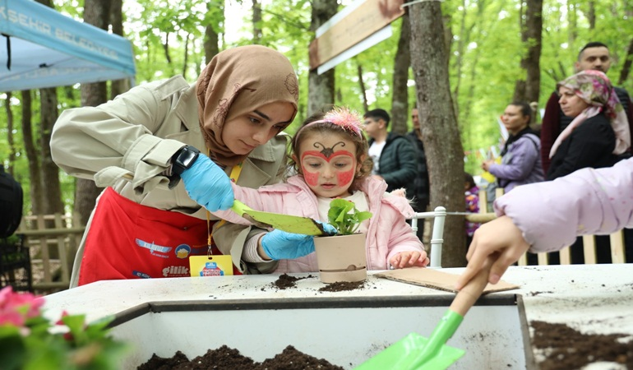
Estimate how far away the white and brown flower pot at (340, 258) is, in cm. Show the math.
Endpoints: (316, 258), (366, 258)
Actual size ≈ 15.6 cm
Size in pixels = 366 − 316 = 50 px
Focal length ≈ 550 px
Distance = focal length × actual size ÷ size in pixels = 550 × 15.6 ÷ 50 = 171.6 cm
